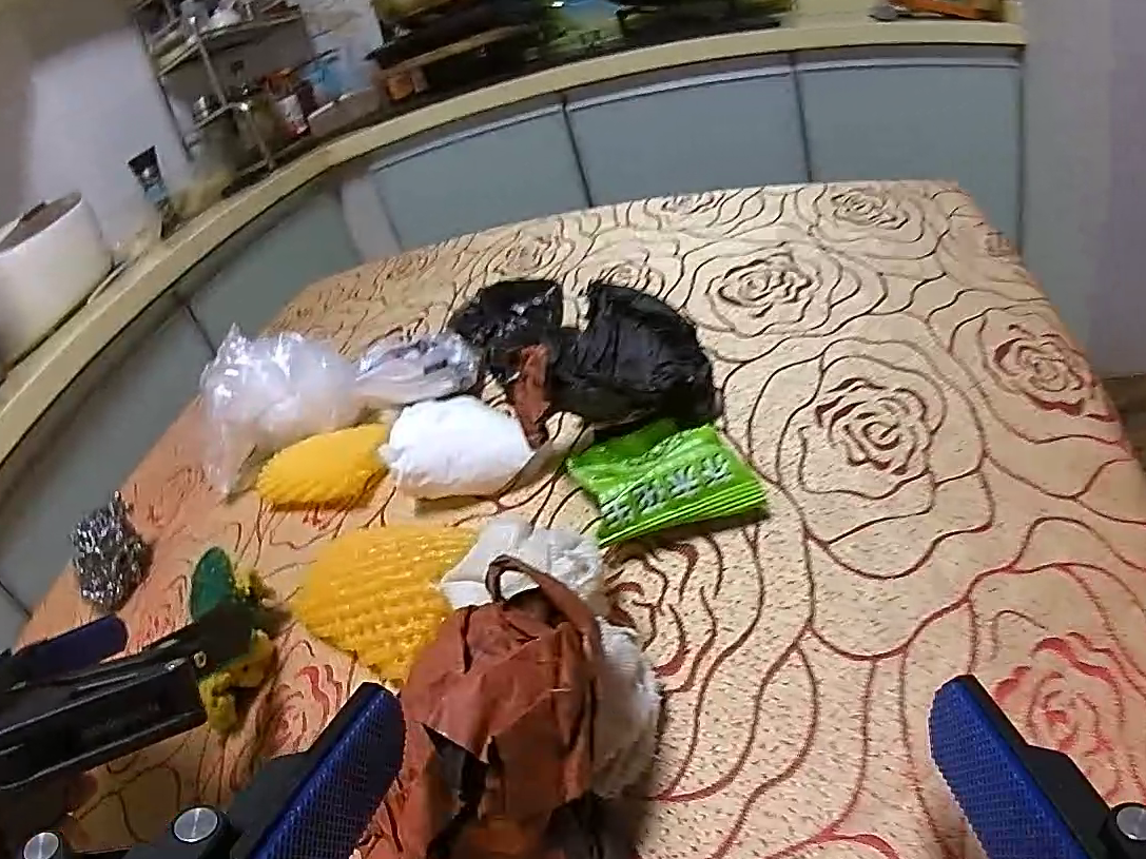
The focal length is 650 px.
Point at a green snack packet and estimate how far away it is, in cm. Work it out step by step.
Pixel: (662, 482)
Endpoints: (587, 496), (741, 460)
Size in pixels = sqrt((741 - 587)^2 + (496 - 460)^2) = 158 px
True size ≈ 5.5 cm
Depth = focal length * true size / size in pixels = 650 * 5.5 / 158 = 22.6 cm
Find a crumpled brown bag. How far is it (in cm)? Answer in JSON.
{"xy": [504, 745], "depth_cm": 11.2}
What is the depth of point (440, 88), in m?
1.03
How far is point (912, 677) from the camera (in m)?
0.17
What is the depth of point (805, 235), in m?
0.40
